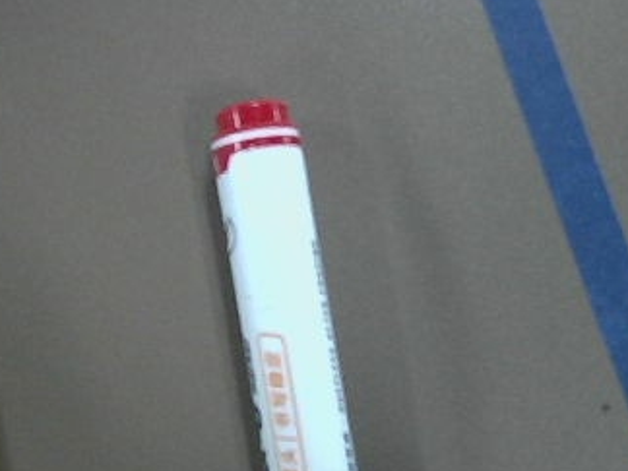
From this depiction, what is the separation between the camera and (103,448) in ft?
0.520

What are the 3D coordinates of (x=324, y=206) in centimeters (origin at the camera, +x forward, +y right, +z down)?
(16.5, 0.2, -0.5)

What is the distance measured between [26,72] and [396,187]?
7.2 cm

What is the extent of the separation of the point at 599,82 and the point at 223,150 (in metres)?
0.072

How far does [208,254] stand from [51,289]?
0.029 meters

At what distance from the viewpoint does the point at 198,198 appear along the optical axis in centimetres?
16.4

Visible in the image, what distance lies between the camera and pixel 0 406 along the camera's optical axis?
0.520 ft

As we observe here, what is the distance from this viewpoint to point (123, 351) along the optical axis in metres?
0.160

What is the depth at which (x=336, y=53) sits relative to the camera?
0.167m

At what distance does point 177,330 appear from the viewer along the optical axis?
16.1cm

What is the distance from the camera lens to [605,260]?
0.165 m

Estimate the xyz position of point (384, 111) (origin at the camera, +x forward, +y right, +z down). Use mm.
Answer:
(167, 13, -23)

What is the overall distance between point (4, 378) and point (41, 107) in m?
0.050

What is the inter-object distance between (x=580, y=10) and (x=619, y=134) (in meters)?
0.024

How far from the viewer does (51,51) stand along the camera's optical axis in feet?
0.542

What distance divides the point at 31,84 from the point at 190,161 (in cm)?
3.3

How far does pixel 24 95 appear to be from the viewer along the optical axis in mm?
164

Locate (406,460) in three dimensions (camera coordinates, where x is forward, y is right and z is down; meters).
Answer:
(0.161, 0.016, 0.040)
